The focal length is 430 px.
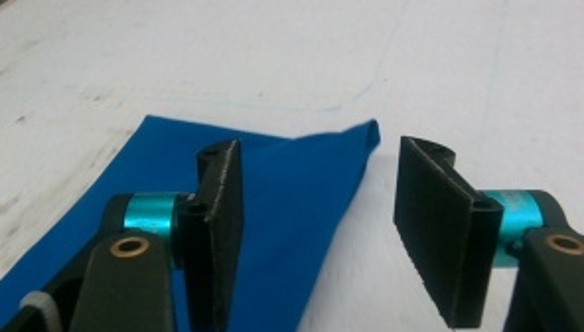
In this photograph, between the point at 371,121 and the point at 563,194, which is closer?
the point at 563,194

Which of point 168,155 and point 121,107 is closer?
point 168,155

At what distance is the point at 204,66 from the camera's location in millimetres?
356

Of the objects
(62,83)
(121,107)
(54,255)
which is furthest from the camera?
(62,83)

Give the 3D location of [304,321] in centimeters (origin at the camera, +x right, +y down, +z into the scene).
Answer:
(0.5, 6.7, 18.4)

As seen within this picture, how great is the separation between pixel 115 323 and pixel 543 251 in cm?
6.4

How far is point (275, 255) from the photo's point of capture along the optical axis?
0.202 metres

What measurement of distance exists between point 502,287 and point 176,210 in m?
0.147

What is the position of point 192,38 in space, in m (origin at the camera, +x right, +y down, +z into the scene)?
(-0.093, -0.118, 0.399)

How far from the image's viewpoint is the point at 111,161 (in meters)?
0.290

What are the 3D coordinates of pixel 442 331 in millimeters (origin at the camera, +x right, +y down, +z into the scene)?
(59, 65, 168)

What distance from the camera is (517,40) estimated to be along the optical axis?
282 mm

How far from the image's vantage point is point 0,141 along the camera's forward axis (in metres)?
0.353

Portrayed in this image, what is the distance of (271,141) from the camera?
10.34 inches

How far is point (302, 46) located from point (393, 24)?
71 mm

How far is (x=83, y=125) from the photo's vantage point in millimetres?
339

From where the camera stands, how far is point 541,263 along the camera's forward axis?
6.5 centimetres

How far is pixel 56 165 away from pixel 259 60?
0.172 meters

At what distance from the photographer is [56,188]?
11.38 inches

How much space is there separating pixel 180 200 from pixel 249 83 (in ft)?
0.802

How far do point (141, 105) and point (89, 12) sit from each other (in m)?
0.263

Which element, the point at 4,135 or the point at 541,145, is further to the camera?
the point at 4,135

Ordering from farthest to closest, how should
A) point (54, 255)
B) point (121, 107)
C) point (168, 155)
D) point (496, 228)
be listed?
point (121, 107), point (168, 155), point (54, 255), point (496, 228)
